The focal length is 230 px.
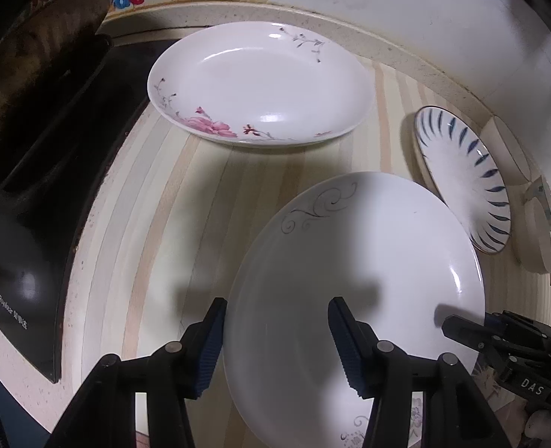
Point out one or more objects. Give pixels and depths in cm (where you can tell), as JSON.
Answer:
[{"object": "pink-flowered plate", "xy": [261, 84], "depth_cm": 20.8}, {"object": "wok", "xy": [24, 69]}, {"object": "black induction cooker", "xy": [39, 212]}, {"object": "striped counter", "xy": [155, 212], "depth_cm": 15.6}]

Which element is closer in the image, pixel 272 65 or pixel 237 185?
pixel 237 185

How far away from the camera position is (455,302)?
14.5 cm

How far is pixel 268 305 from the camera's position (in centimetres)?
11.1

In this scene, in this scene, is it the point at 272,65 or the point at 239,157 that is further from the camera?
the point at 272,65

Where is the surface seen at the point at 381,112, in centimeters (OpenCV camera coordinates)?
(12.0, -13.0, 22.3)

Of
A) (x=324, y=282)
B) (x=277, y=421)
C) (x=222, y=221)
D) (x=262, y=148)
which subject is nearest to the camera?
(x=277, y=421)

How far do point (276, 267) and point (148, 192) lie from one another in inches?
4.69

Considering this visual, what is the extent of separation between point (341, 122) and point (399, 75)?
201 mm

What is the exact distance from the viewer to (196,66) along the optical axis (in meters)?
0.21

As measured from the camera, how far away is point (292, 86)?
213mm

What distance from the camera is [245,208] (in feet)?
0.55

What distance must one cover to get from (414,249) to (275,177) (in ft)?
0.41

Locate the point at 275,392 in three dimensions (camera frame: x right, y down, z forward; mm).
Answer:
(0, 87, 96)

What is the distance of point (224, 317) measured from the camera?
0.10 m

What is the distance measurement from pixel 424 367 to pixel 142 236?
0.18 metres

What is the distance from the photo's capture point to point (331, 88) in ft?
0.72

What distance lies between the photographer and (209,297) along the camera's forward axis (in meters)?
0.14
